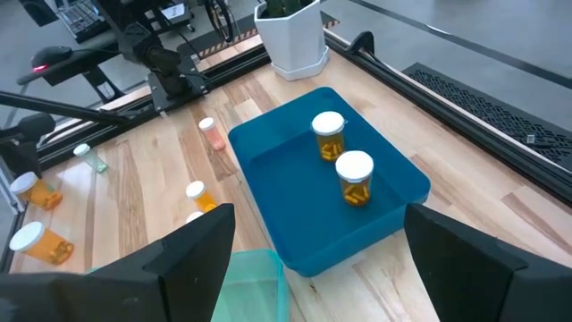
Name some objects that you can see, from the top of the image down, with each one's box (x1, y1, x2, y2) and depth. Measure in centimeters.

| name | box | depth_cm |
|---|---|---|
| white plant pot | [254, 0, 329, 80] | 59.1 |
| black keyboard | [59, 0, 110, 43] | 112.4 |
| black computer mouse | [31, 47, 72, 71] | 94.8 |
| blue plastic tray | [229, 88, 430, 276] | 43.8 |
| small orange bottle | [311, 111, 345, 162] | 41.8 |
| small orange bottle | [335, 150, 374, 206] | 35.4 |
| small orange bottle | [10, 172, 63, 211] | 53.6 |
| small orange bottle | [186, 181, 217, 213] | 40.9 |
| small orange bottle | [9, 222, 74, 266] | 42.8 |
| teal plastic bin | [211, 250, 290, 322] | 35.7 |

